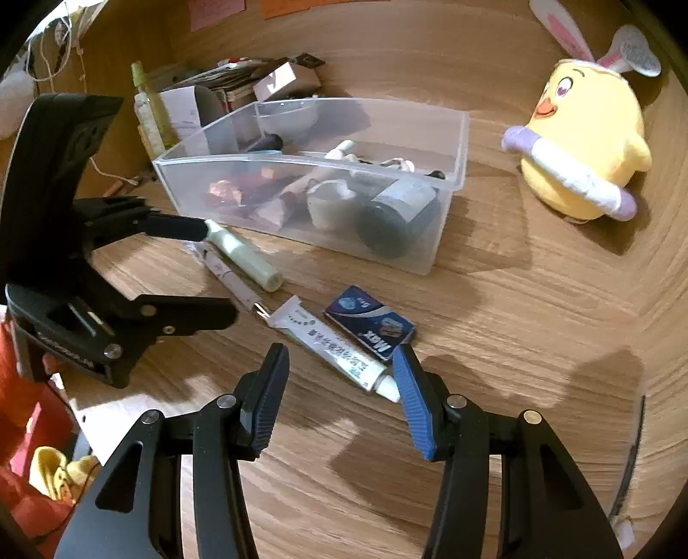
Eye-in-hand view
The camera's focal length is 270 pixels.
Euclidean distance the surface at column 502, row 282 to the surface at column 199, row 157 (centimeters): 24.1
the surface at column 194, row 331 observed depth (centimeters): 11.3
straight-line distance the surface at column 269, row 181 to the surface at column 455, row 368 (centimeters): 16.0
the surface at column 455, row 368 depth (centimeters): 13.0
farthest of the surface at column 340, row 422 and the surface at column 502, row 282: surface at column 502, row 282
the surface at column 269, row 181 depth (centimeters): 16.0
